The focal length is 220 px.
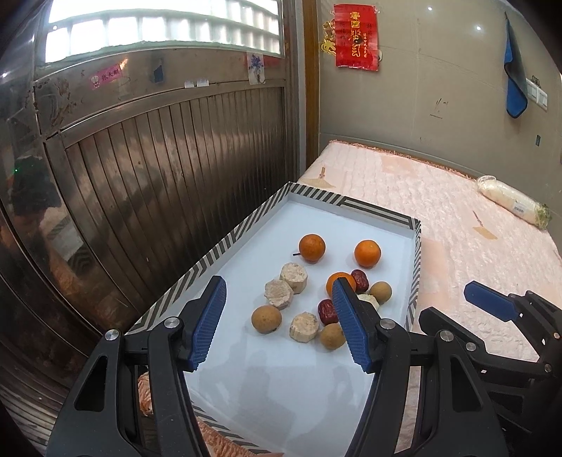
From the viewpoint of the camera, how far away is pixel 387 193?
1.322 feet

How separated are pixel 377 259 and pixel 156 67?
392 millimetres

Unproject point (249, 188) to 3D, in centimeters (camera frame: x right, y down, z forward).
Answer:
(-7.4, -10.6, 55.1)

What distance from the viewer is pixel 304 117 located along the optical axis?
27.80 inches

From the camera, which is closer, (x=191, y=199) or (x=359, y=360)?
(x=359, y=360)

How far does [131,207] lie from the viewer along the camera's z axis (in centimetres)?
25.3

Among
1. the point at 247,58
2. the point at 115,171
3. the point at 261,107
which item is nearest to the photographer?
the point at 115,171

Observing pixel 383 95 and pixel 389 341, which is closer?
pixel 389 341

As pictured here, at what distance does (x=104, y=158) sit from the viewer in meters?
0.192

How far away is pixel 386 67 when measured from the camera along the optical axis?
54.7 centimetres

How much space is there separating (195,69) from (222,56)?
8.1 centimetres

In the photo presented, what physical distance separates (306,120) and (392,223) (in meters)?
0.573

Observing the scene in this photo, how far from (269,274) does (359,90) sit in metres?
0.766

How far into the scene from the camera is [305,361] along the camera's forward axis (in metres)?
0.172

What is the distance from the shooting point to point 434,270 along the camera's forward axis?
242 mm

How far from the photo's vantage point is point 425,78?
50.0 centimetres

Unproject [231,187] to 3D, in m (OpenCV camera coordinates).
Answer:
(-0.105, -0.097, 0.475)

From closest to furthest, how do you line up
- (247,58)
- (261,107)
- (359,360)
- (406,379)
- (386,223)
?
1. (406,379)
2. (359,360)
3. (386,223)
4. (247,58)
5. (261,107)

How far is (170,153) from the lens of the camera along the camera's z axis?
0.969ft

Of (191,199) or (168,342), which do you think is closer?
(168,342)

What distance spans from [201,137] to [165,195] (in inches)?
4.87

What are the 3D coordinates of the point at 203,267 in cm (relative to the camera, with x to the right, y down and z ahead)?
(-8.4, 4.2, 23.0)

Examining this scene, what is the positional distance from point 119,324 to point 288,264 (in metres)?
0.282
